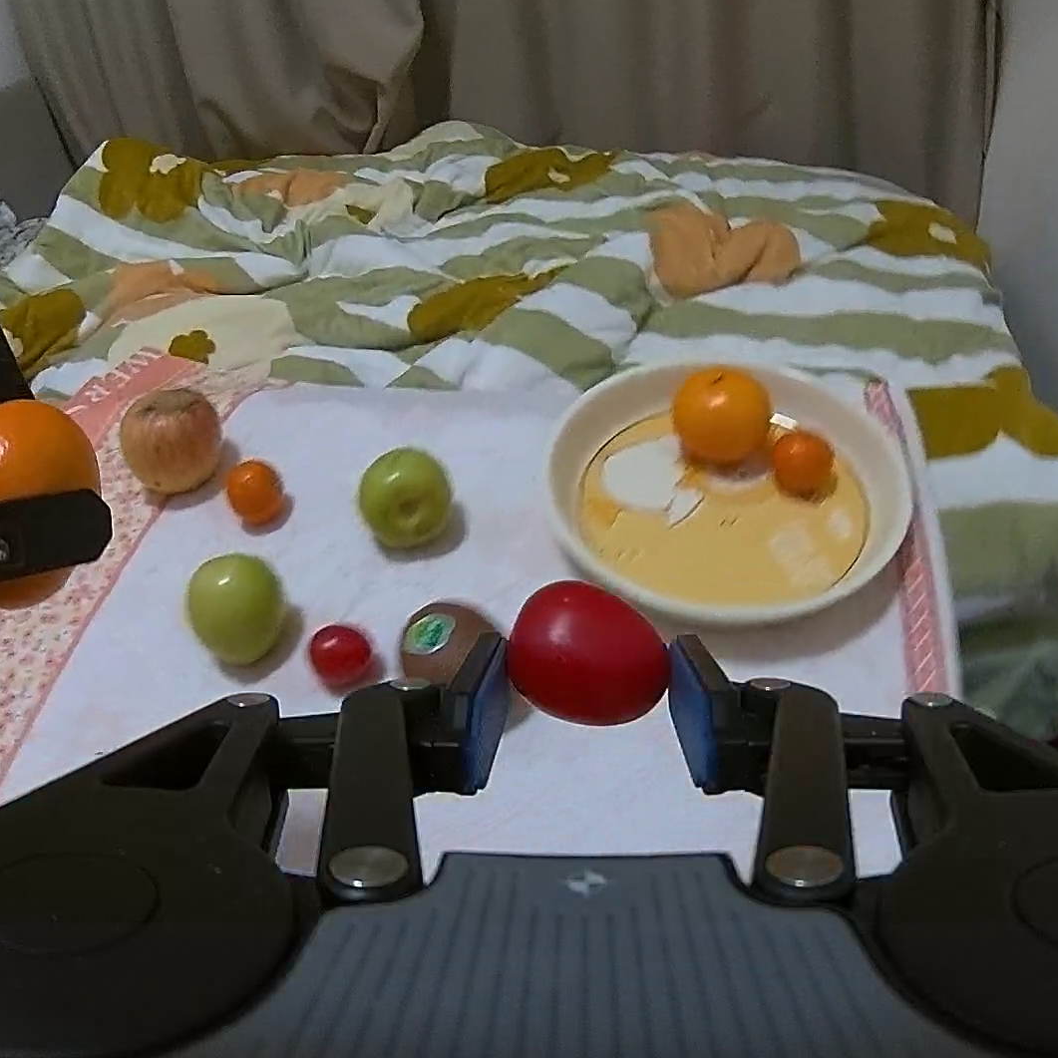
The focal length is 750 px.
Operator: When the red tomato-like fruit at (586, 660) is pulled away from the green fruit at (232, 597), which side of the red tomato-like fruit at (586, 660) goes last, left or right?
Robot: left
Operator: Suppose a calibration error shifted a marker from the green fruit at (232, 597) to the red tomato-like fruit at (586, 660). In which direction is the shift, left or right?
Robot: right
